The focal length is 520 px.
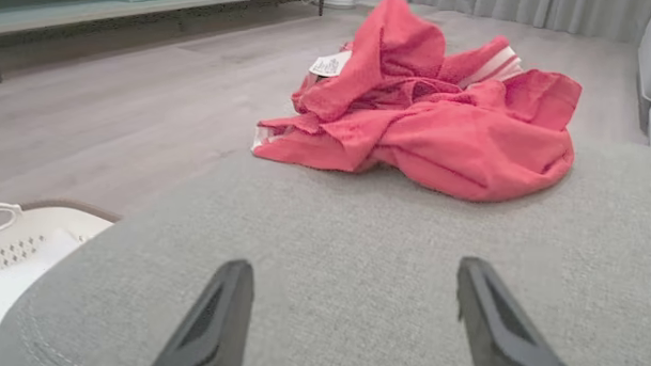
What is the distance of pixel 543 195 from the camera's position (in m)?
0.350

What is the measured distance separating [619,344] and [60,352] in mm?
266

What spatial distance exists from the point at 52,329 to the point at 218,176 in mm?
161

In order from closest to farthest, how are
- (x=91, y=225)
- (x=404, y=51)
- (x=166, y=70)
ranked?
(x=404, y=51), (x=91, y=225), (x=166, y=70)

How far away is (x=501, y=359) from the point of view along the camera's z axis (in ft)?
0.249

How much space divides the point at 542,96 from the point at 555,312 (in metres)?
0.199

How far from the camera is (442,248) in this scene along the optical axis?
292mm

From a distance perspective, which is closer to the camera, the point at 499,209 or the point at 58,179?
the point at 499,209

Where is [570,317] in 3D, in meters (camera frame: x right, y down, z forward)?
(0.120, 0.066, 0.245)

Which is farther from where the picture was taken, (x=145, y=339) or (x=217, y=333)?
(x=145, y=339)

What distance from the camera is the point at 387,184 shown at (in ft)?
1.182

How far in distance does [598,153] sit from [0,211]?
0.717 meters

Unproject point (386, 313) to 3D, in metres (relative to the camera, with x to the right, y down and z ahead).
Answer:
(0.030, 0.064, 0.250)

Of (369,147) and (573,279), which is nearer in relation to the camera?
(573,279)

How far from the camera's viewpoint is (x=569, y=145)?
0.380 metres

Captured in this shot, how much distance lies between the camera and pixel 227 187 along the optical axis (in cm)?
36.7

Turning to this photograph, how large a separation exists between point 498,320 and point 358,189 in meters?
0.270

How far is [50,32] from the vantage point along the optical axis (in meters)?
2.209

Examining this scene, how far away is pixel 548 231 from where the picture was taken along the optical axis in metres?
0.309

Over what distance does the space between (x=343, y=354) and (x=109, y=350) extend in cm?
11.1

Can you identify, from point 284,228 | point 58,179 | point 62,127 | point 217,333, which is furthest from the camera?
point 62,127

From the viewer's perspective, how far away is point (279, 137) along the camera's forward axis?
1.390 ft

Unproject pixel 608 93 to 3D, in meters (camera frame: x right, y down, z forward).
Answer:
(1.160, -0.368, 2.110)
